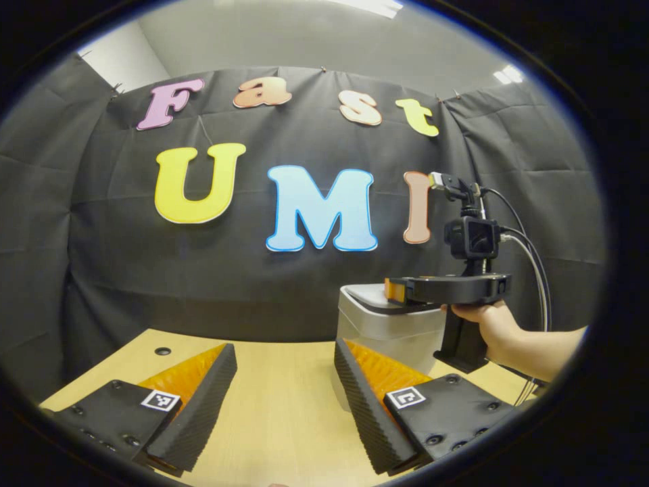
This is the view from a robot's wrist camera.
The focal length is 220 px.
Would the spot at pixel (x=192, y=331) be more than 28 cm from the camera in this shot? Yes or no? yes
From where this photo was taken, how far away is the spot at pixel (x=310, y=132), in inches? Looks like 29.5 in.
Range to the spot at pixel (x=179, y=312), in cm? It's about 63.5 cm away.
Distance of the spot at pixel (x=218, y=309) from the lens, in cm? Close to 66.9 cm.
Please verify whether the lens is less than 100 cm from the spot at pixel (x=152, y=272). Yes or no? yes
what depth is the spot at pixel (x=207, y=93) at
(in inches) That's 25.6 in.
